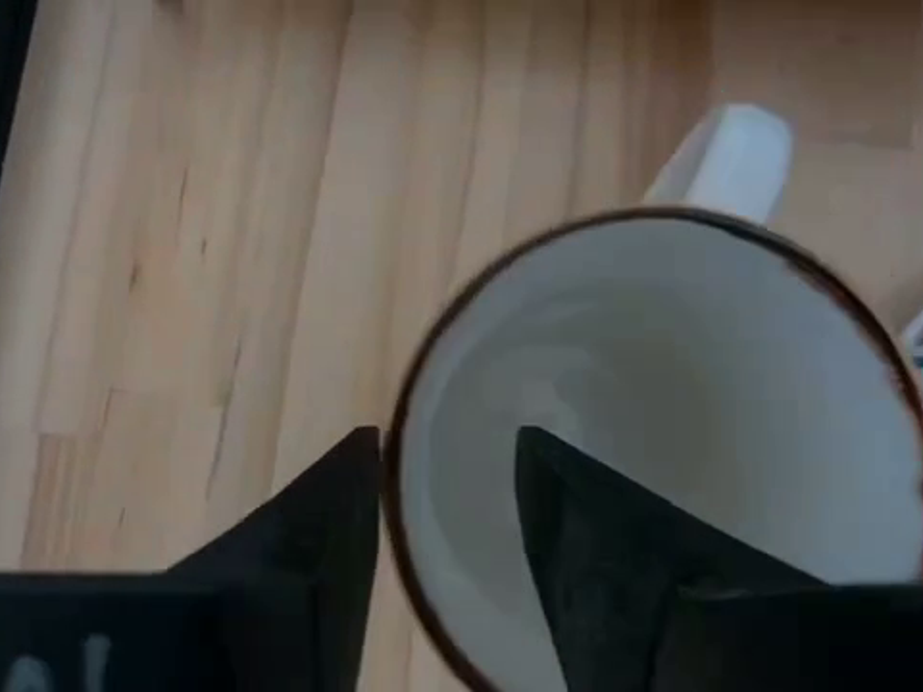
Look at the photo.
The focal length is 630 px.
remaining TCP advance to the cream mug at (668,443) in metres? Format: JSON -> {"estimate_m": 0.012}
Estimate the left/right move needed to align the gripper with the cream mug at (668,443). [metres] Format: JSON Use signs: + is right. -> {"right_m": 0.042}
